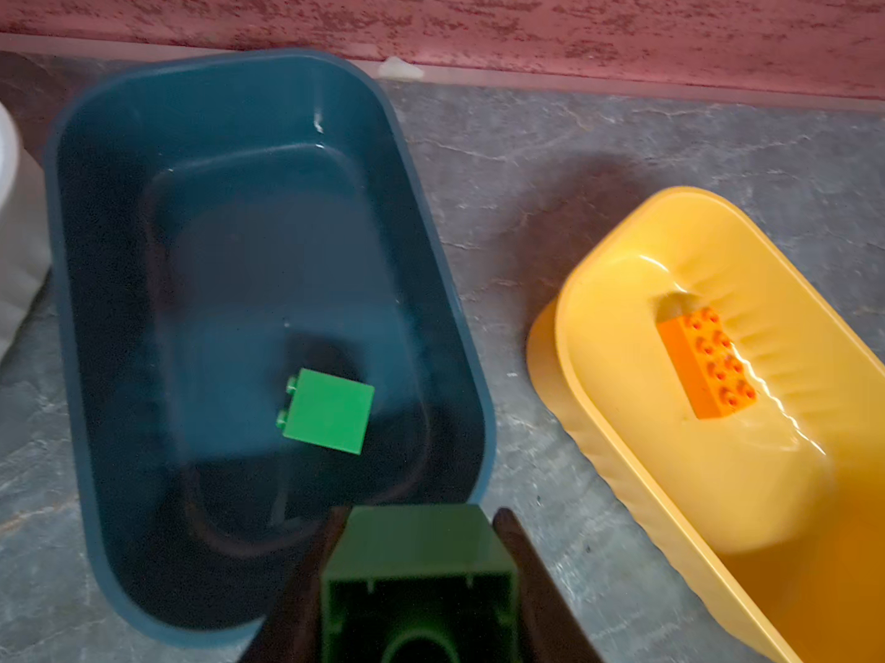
(1) nearer the camera? the orange brick at (697, 343) or the small green plastic brick at (326, 418)
Solution: the small green plastic brick
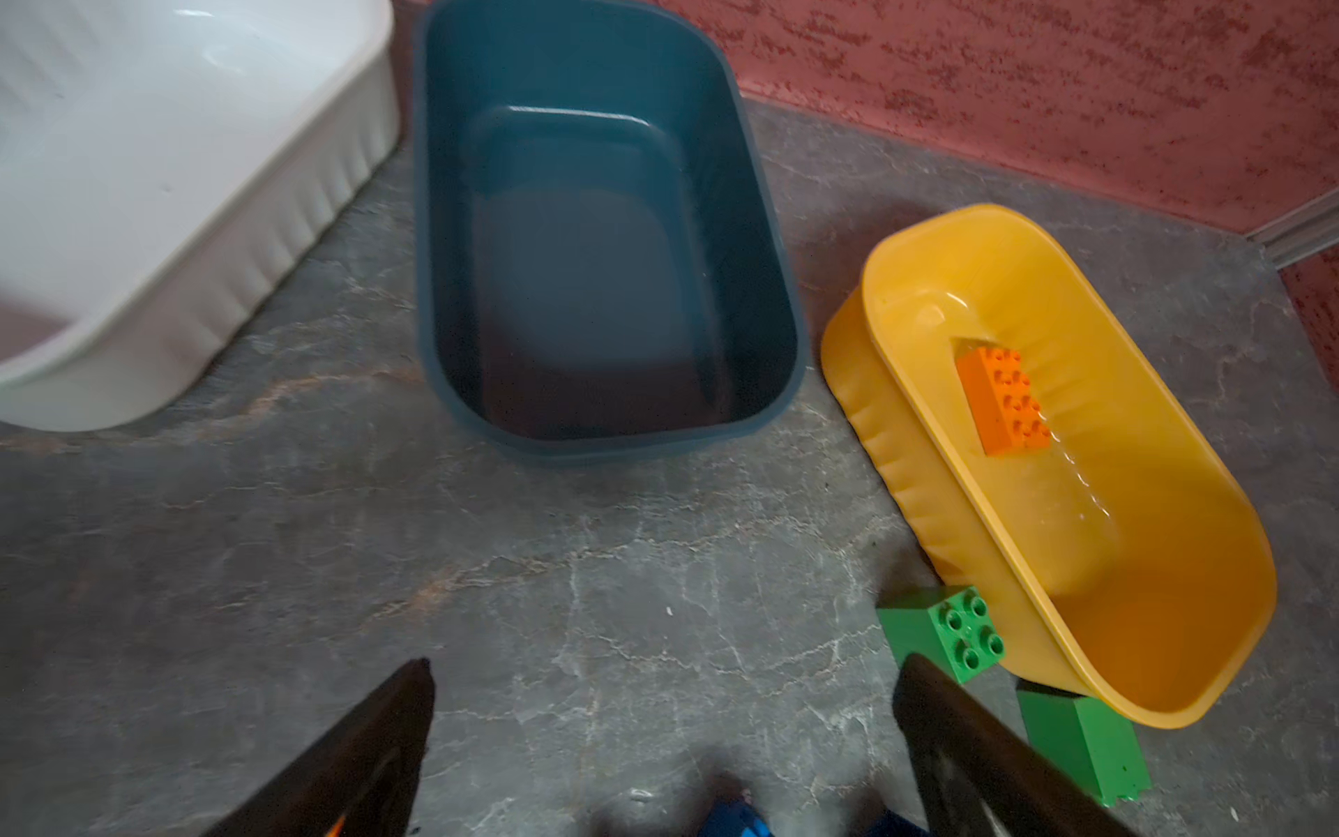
(2) nearer the camera? the orange brick at (1011, 428) or the small green plastic brick at (936, 623)
Solution: the small green plastic brick
